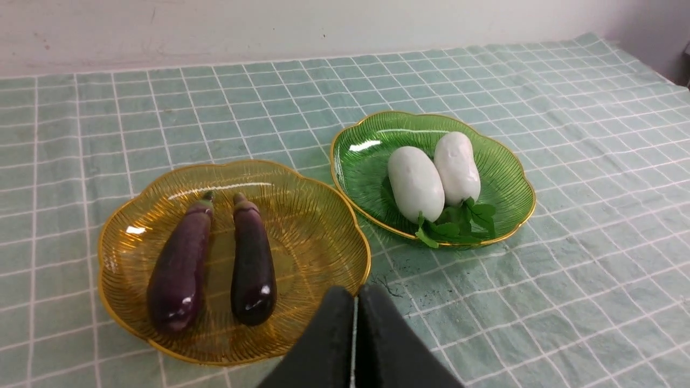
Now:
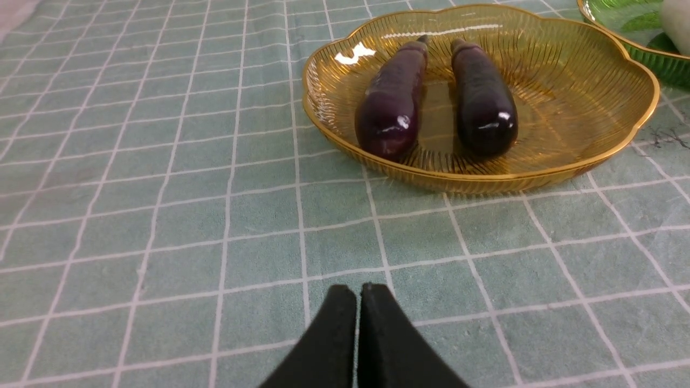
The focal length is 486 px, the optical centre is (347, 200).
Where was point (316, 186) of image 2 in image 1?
[113, 361]
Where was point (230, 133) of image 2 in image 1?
[26, 301]
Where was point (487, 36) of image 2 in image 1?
[262, 189]
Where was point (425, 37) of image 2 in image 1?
[210, 194]
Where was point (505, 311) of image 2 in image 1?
out of view
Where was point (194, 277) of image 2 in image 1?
out of view
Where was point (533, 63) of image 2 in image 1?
[298, 210]
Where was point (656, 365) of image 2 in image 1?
out of view
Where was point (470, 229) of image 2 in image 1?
out of view
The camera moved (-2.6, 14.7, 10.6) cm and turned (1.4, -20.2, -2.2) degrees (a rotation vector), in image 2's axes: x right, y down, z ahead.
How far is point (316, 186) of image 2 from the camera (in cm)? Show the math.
In image 1: (113, 361)
Lens distortion: small
Without the rotation = (113, 361) rotated by (-1.4, 20.2, 2.2) degrees = (294, 353)
Parallax in y = 353 − 186 = 167 px
Pixels from centre = 353 − 200 = 153 px
Depth = (focal length × move down − pixels from centre × move ahead) ÷ parallax = (486 × 14.7 − 153 × 10.6) ÷ 167 = (7144.2 − 1621.8) ÷ 167 = 5522.4 ÷ 167 = 33.1 cm
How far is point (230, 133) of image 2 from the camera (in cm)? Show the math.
In image 1: (26, 301)
Lens distortion: small
Without the rotation = (26, 301) rotated by (-1.4, 20.2, 2.2) degrees = (229, 290)
Parallax in y = 290 − 133 = 157 px
Pixels from centre = 290 − 200 = 90 px
Depth = (focal length × move down − pixels from centre × move ahead) ÷ parallax = (486 × 14.7 − 90 × 10.6) ÷ 157 = (7144.2 − 954) ÷ 157 = 6190.2 ÷ 157 = 39.4 cm
